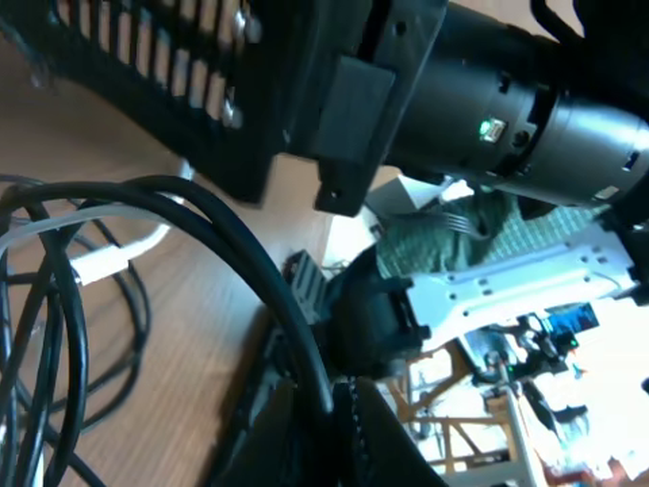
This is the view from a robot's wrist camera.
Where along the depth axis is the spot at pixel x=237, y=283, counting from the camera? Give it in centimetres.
around 48.5 cm
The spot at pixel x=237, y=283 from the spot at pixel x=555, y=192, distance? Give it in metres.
around 0.376 m
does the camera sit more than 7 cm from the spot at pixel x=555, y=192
yes
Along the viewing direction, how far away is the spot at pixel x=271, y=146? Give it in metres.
around 0.108 m
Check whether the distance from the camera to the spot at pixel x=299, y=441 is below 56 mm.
no
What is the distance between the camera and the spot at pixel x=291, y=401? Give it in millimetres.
around 78 mm
